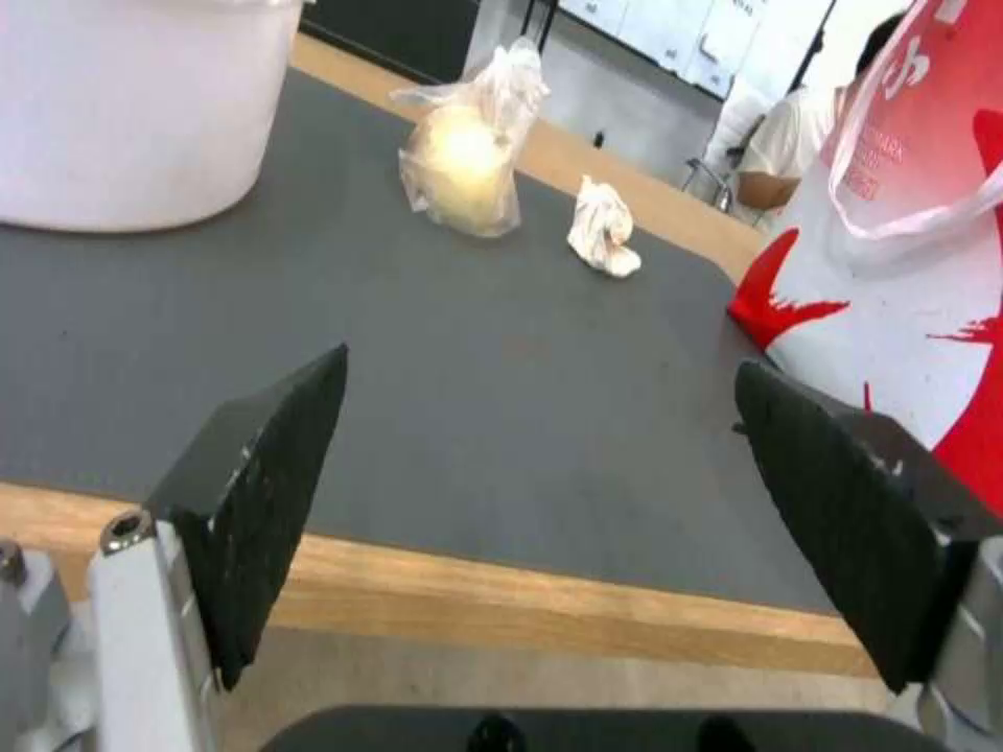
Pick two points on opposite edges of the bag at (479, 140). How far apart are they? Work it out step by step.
Physical span ≈ 8.9 cm
Edge pixels: (402, 149), (527, 135)
Span in the image = sqrt((527 - 402)^2 + (149 - 135)^2) = 126 px
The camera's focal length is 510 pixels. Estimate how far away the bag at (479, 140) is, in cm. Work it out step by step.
Distance from the camera = focal length * physical span / span in the image = 510 * 8.9 / 126 = 36.0 cm
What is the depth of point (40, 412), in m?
0.157
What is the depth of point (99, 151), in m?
0.192
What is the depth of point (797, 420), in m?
0.102
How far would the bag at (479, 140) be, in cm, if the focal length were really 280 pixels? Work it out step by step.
Distance from the camera = focal length * physical span / span in the image = 280 * 8.9 / 126 = 19.8 cm
